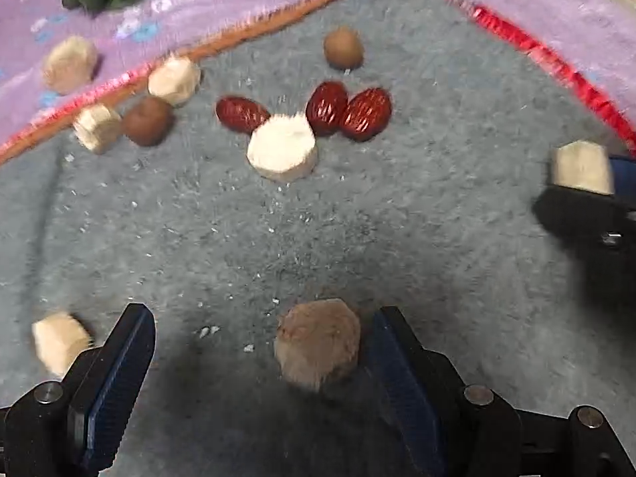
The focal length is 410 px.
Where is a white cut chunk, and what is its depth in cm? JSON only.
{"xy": [283, 147], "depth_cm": 17.3}
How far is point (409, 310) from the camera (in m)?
0.14
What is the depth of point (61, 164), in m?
0.22
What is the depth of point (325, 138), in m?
0.19
